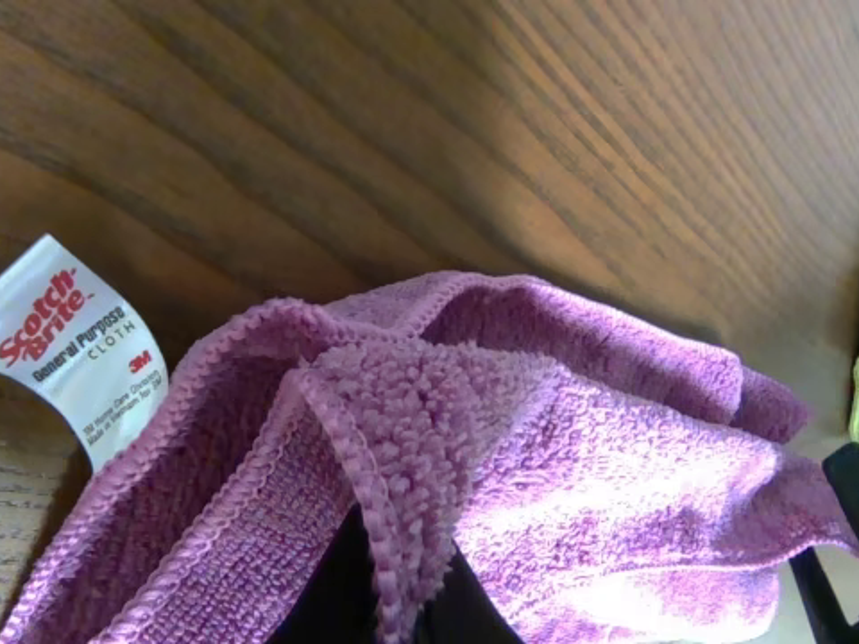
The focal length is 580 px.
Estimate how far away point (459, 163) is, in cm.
13.5
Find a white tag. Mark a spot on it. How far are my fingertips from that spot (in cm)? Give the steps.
Where the fingertips would meet: pixel (376, 529), depth ≈ 9.5 cm
White tag: pixel (49, 328), depth ≈ 9.4 cm
Forward = object depth - fingertip depth = 9.4 - 9.5 = -0.1 cm
Right of the fingertips ≈ -5.3 cm
Down from the fingertips ≈ -3.3 cm
Total distance = √(forward² + right² + down²) = √((-0.1)² + (-5.3)² + (-3.3)²) = 6.2 cm
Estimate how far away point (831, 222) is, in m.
0.280
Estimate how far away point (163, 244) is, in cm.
10.2
